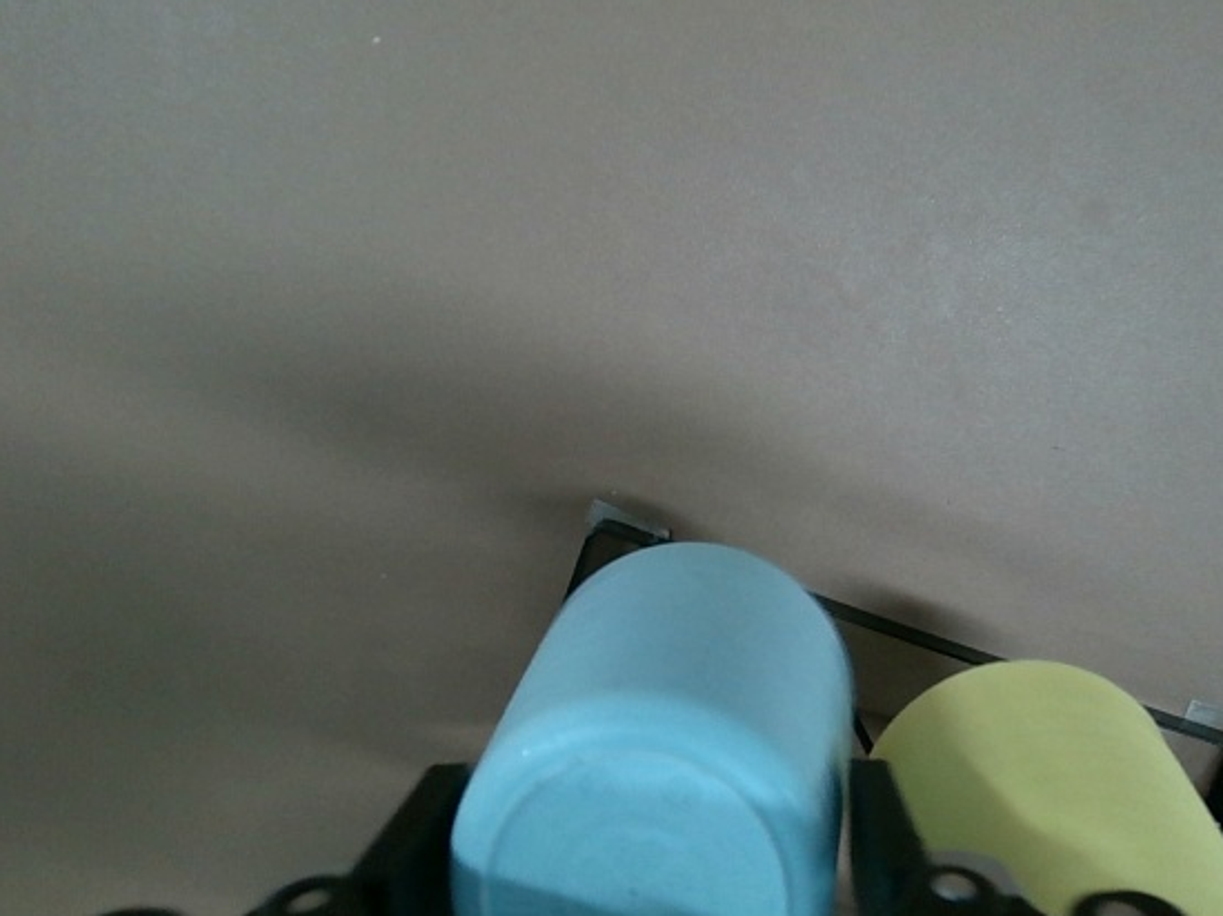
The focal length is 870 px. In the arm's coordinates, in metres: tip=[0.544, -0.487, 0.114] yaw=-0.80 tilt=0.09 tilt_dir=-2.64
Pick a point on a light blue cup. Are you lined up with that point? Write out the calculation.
Light blue cup: at (652, 810)
Going straight down, the gripper lands at: (662, 795)
Error right in the picture ≈ 0.003 m
Error up in the picture ≈ 0.020 m
Picture right, in the arm's axes = (cos(yaw), sin(yaw)) = (cos(-0.80), sin(-0.80)) = (0.697, -0.717)
Picture up, in the arm's axes = (-sin(yaw), cos(yaw)) = (0.717, 0.697)
Move = error right * picture right + error up * picture up = 0.003 * (0.697, -0.717) + 0.020 * (0.717, 0.697) = (0.016, 0.012) m
New position = tip + move = (0.544, -0.487) + (0.016, 0.012) = (0.560, -0.475) m
Length of the move = sqrt(0.016^2 + 0.012^2) = 0.02000 m
Lined up (within 0.02 m)? 0.02000 >= 0.02, so no
